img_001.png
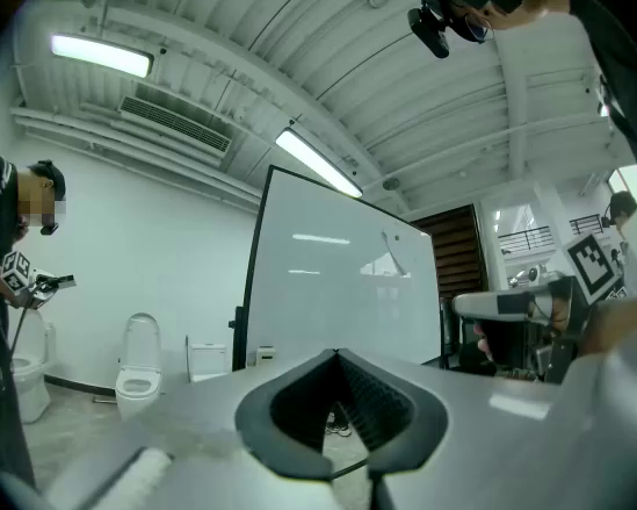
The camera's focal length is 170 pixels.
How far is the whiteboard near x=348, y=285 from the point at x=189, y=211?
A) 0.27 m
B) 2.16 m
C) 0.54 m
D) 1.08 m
B) 2.16 m
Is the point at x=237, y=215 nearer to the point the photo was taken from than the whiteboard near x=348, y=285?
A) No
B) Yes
A) No
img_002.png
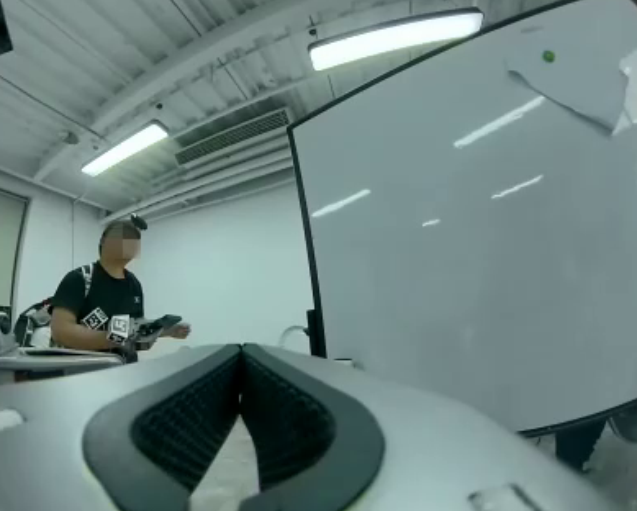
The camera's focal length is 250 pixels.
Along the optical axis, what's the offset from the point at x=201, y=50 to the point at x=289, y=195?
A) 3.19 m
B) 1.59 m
B) 1.59 m
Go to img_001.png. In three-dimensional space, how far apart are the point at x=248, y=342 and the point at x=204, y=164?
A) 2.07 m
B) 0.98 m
A) 2.07 m
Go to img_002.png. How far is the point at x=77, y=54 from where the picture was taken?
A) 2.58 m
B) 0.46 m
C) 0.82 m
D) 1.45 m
C) 0.82 m
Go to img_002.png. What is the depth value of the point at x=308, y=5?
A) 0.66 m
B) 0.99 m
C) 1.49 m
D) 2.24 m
B) 0.99 m
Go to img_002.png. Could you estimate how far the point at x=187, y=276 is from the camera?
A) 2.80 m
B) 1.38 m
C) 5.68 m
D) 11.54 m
A) 2.80 m
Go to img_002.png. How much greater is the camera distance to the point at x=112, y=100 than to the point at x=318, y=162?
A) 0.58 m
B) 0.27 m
A) 0.58 m
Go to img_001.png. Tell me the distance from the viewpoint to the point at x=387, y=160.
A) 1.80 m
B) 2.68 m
A) 1.80 m
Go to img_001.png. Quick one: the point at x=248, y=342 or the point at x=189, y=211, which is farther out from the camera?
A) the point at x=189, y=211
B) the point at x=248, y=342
A) the point at x=189, y=211
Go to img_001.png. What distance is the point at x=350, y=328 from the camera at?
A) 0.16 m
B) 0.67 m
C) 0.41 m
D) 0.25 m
B) 0.67 m
